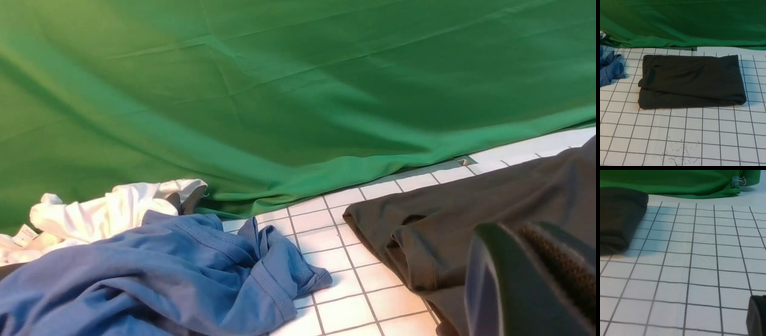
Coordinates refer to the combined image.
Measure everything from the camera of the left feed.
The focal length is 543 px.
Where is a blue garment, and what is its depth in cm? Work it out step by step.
Pixel: (155, 275)
Edges: (10, 274), (329, 274)
Size in pixels = 329 - 10 = 319 px
True size ≈ 27.7 cm
Depth = focal length * true size / size in pixels = 543 * 27.7 / 319 = 47.2 cm
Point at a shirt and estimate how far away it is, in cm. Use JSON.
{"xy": [517, 203], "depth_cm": 52.4}
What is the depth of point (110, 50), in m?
0.634
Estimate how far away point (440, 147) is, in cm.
74.2
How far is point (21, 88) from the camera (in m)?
0.637
